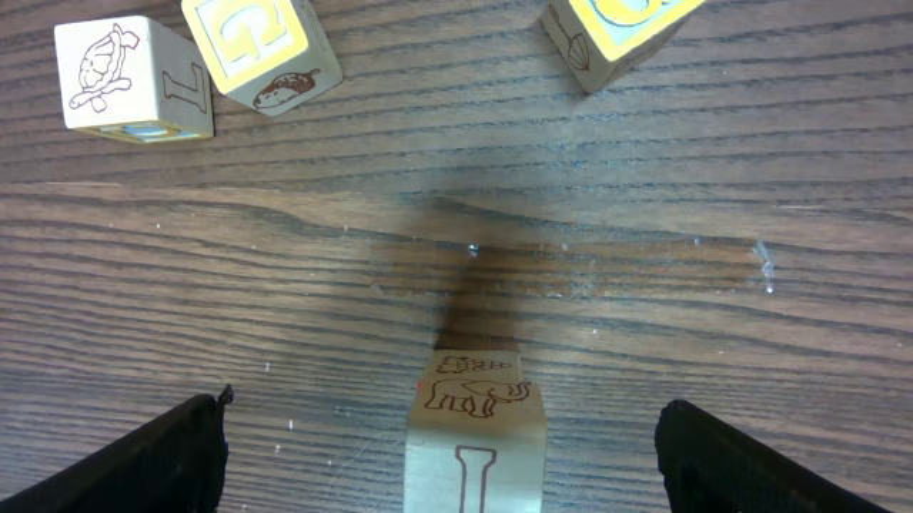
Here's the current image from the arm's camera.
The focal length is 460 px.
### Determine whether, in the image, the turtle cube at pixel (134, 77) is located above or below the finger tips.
above

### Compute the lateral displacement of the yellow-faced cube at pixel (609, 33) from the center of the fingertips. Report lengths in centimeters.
4.1 cm to the right

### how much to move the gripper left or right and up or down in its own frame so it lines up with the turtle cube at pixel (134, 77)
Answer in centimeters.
9.4 cm to the left, 6.3 cm up

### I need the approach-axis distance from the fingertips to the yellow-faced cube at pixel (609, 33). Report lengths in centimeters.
around 6.1 cm

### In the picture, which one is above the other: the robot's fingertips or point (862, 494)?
the robot's fingertips

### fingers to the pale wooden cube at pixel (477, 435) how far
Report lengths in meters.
around 0.006 m

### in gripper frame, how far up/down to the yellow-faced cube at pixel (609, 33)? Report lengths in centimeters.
7.4 cm up

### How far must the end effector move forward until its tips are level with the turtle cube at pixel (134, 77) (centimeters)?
around 7.2 cm

